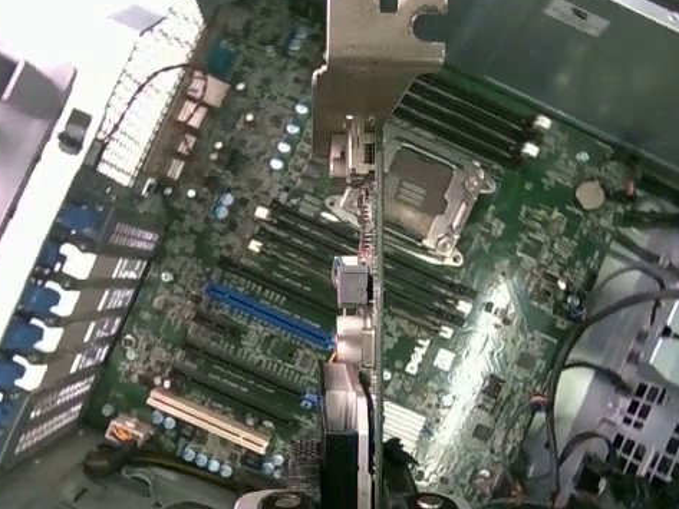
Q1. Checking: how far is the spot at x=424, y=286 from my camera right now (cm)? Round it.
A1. 39 cm.

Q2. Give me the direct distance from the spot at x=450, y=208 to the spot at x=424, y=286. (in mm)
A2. 56 mm.

